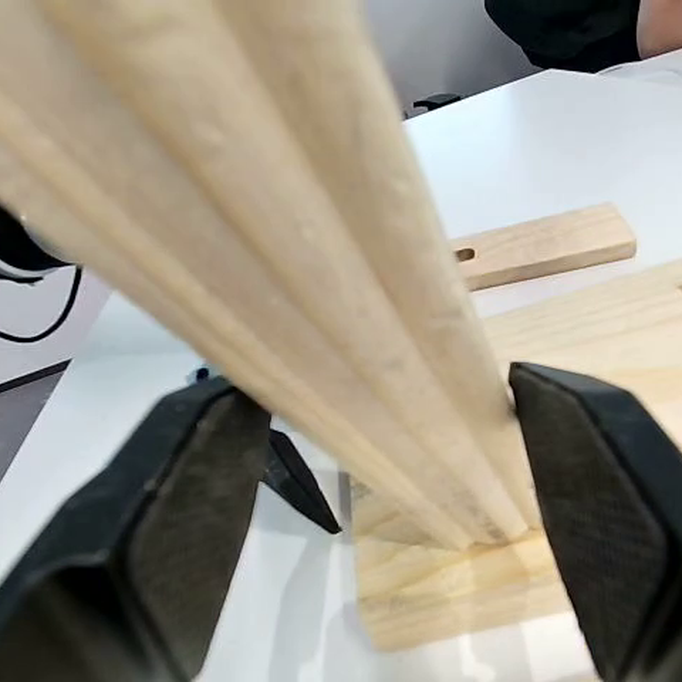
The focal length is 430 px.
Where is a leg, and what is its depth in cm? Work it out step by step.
Position in the image: (272, 213)
Opposite edges: (174, 332), (380, 64)
Apparent size = sqrt((380 - 174)^2 + (332 - 64)^2) = 338 px
Real size ≈ 4.7 cm
Distance = focal length * real size / apparent size = 430 * 4.7 / 338 = 6.0 cm
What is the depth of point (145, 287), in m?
0.061
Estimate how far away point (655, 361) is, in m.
0.172
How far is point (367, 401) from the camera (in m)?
0.083
